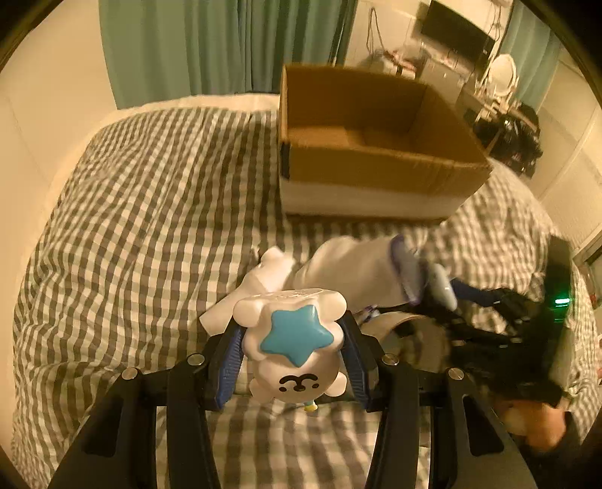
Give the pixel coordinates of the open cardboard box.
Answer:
[376, 151]

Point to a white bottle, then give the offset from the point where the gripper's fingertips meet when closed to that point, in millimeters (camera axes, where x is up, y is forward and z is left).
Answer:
[263, 278], offset (17, 62, 23)

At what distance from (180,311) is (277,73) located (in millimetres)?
2267

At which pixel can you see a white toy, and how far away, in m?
[295, 350], 0.089 m

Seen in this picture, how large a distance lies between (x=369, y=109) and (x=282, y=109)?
0.187 m

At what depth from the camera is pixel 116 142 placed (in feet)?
0.964

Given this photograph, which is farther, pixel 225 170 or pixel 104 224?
pixel 225 170

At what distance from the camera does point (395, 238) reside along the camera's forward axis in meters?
0.141

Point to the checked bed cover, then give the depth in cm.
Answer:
[151,211], 23.0 cm

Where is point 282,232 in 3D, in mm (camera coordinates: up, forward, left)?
(27, 250, 11)

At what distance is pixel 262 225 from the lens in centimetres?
24.6

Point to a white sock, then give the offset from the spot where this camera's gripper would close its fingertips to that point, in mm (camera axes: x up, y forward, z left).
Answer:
(354, 271), offset (25, 29, -44)

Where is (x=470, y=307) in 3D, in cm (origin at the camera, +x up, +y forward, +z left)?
(-5.7, 20.2, -20.3)

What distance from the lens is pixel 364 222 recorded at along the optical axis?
0.254 m

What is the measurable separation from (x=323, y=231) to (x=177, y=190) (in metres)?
0.180

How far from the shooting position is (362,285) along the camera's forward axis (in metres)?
0.157

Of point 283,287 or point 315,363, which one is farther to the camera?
point 283,287

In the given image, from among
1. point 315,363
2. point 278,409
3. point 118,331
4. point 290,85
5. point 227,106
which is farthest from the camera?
point 227,106

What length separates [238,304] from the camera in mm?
97

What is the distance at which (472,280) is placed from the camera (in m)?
0.213

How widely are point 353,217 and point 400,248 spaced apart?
0.368ft

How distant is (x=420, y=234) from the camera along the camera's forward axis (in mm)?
255
